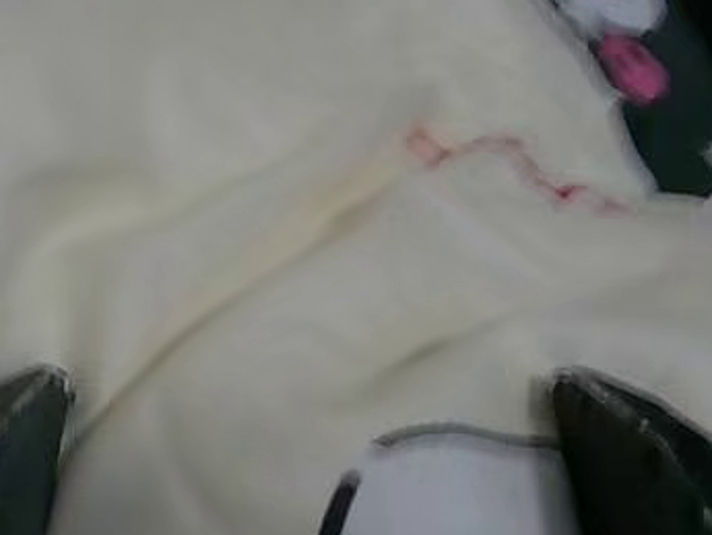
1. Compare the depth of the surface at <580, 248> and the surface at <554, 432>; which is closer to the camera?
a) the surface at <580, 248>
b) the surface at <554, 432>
b
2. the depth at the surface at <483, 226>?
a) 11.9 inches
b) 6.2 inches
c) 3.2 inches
b
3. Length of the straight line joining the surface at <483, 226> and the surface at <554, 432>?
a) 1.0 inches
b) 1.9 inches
b
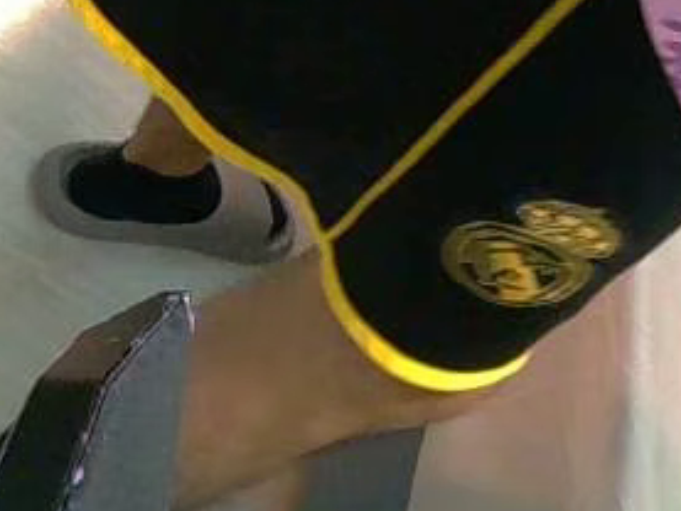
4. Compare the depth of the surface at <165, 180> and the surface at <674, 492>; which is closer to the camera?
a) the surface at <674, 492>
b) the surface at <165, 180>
a
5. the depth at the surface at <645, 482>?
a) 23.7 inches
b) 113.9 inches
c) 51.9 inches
a
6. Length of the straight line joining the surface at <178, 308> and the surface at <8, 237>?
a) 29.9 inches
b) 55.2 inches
a
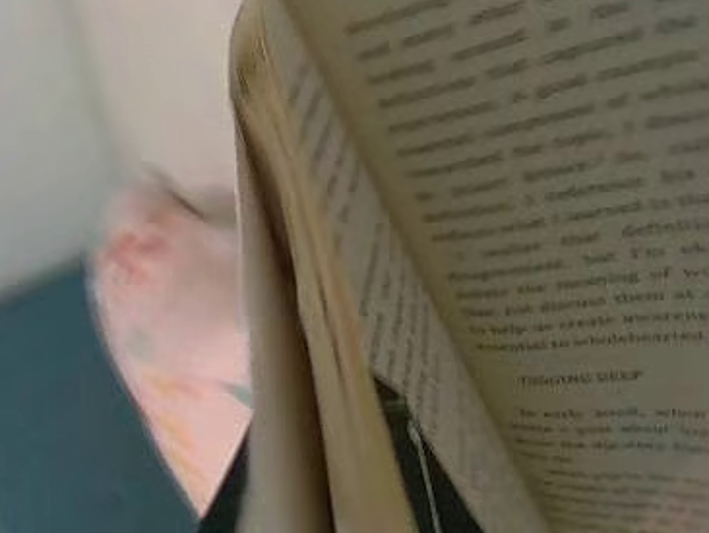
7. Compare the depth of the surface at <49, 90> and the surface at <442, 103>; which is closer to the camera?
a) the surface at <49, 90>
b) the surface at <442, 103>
b
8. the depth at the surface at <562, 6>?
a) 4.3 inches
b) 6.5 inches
a
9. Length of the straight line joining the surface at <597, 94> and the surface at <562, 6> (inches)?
0.6 inches
